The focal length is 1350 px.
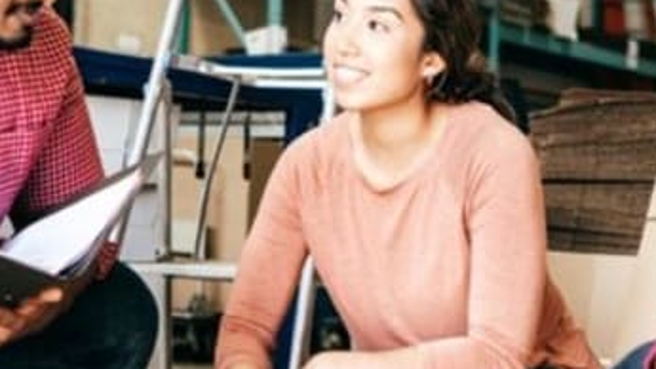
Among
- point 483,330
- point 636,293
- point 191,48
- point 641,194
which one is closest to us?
point 483,330

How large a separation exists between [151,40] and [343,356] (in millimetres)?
4743

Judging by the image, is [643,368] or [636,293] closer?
[643,368]

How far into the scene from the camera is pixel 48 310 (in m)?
1.72

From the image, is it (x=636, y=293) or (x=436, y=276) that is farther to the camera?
(x=636, y=293)

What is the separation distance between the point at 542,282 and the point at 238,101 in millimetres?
1522

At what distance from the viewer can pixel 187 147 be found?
239 inches

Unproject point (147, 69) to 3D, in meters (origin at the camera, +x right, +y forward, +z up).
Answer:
(-0.36, 2.73, 0.23)

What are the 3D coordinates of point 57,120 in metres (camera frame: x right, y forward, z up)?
(-0.38, 1.93, 0.09)

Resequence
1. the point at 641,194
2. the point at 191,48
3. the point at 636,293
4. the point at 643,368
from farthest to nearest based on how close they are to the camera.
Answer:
1. the point at 191,48
2. the point at 641,194
3. the point at 636,293
4. the point at 643,368

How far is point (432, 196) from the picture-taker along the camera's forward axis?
1738 millimetres

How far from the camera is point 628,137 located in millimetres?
2979

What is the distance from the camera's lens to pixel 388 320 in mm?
1769

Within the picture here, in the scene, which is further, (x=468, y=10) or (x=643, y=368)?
(x=468, y=10)

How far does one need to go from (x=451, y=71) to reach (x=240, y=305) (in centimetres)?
43

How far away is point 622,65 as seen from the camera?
892 centimetres

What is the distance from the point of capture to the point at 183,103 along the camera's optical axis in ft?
10.8

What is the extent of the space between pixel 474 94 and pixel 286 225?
1.05 ft

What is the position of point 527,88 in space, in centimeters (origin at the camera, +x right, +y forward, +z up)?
(133, 887, 64)

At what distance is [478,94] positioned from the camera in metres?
1.87

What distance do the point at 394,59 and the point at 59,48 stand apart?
1.60 feet

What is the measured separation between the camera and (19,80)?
183cm

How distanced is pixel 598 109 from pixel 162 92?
1.12 metres
